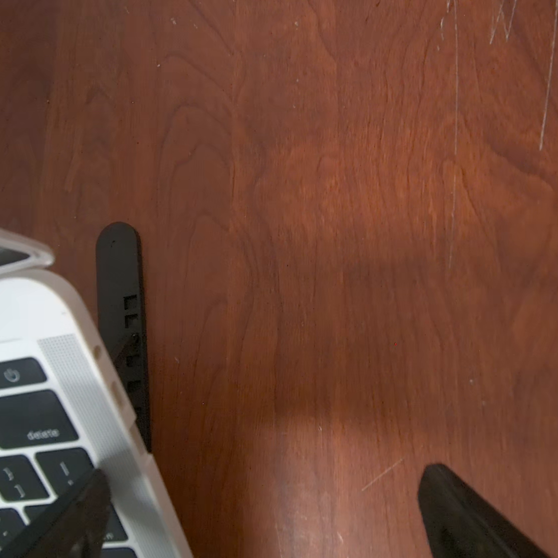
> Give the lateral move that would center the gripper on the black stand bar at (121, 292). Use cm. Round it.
left by 9
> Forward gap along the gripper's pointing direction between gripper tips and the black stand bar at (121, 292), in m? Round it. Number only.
0.13
